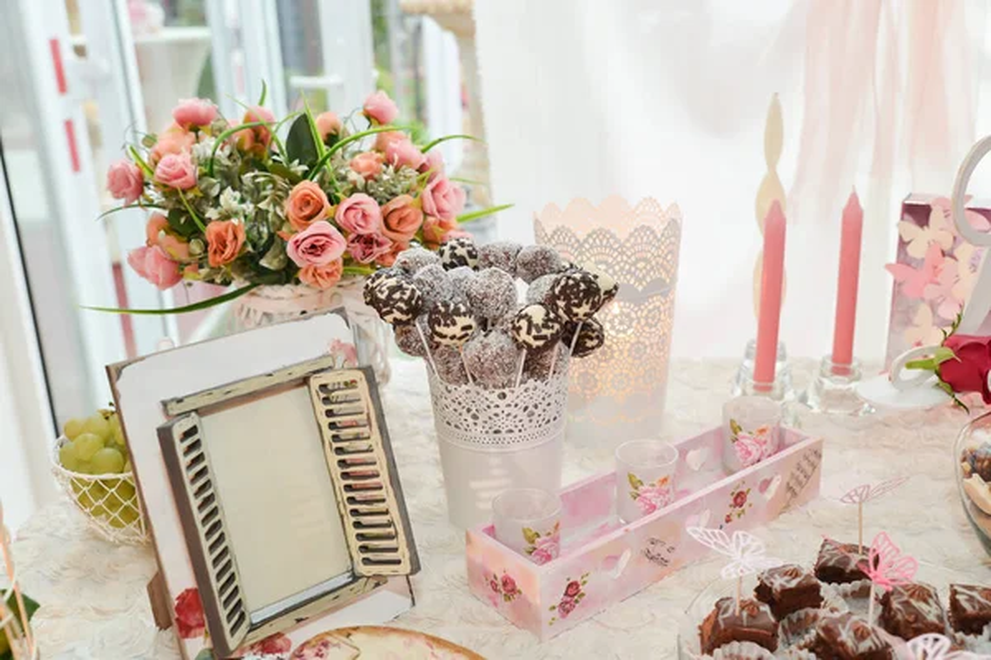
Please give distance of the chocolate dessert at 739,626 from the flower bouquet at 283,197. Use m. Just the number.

0.51

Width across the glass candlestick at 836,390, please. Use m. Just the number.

0.05

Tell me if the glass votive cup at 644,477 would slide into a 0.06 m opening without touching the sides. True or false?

True

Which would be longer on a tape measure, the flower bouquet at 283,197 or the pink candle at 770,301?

flower bouquet

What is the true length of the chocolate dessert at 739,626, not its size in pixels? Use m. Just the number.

0.05

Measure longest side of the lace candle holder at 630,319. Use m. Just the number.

0.20

